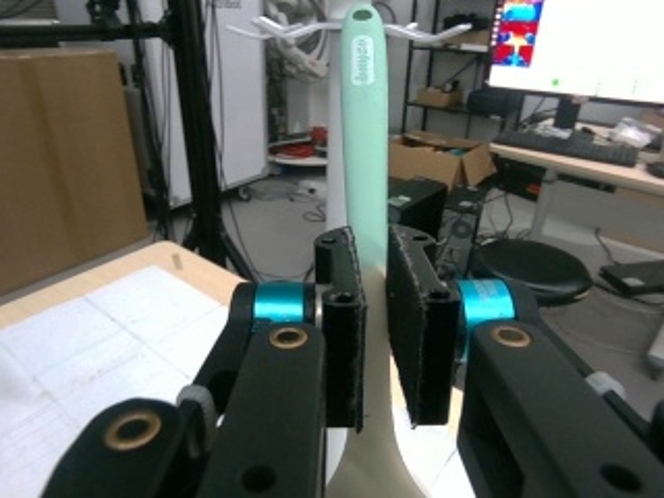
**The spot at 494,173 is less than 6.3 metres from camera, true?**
yes

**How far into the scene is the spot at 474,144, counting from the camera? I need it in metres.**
Relative to the camera, the spot at 474,144 sits at a depth of 2.747 metres.

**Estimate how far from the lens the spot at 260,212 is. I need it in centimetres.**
The spot at 260,212 lies at roughly 254.1 centimetres from the camera.

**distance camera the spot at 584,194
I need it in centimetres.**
Seen from the camera, the spot at 584,194 lies at a depth of 169.3 centimetres.

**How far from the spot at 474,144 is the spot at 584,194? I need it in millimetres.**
The spot at 584,194 and the spot at 474,144 are 1141 millimetres apart.

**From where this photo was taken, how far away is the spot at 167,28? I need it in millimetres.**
The distance from the camera to the spot at 167,28 is 1298 millimetres.

